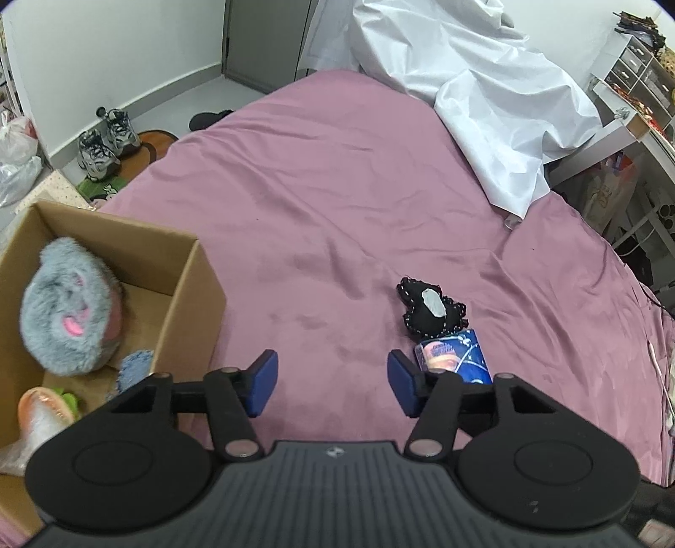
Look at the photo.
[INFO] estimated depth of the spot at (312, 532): 38mm
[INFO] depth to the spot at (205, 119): 944mm
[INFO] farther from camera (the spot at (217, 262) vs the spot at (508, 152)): the spot at (508, 152)
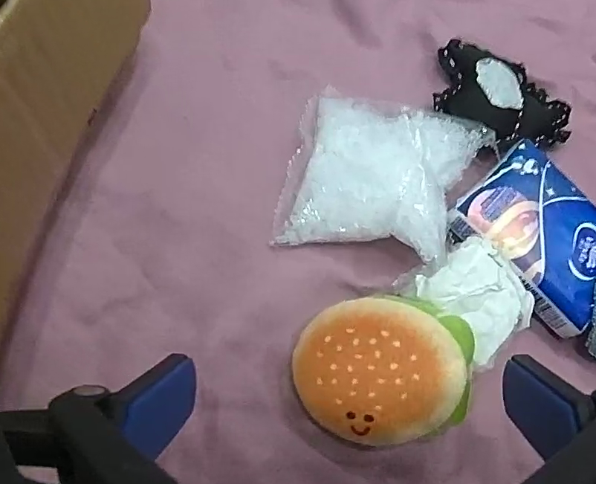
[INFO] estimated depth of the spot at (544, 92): 242mm
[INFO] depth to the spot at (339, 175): 210mm
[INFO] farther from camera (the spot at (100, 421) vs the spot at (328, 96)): the spot at (328, 96)
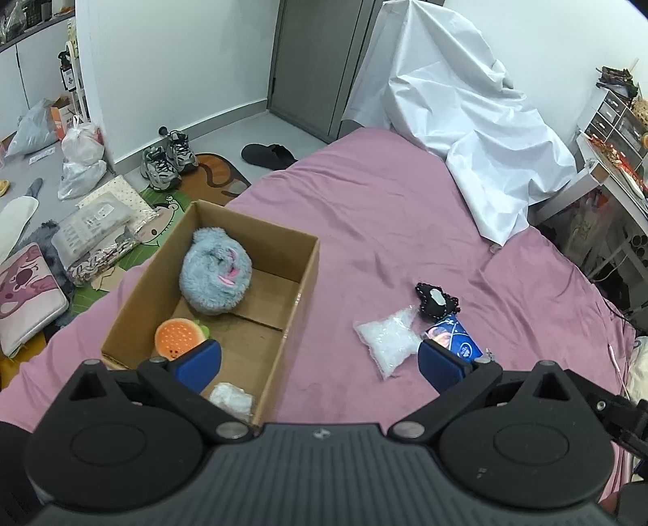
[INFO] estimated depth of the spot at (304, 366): 322mm
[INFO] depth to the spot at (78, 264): 724mm
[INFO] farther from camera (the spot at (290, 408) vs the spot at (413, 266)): the spot at (413, 266)
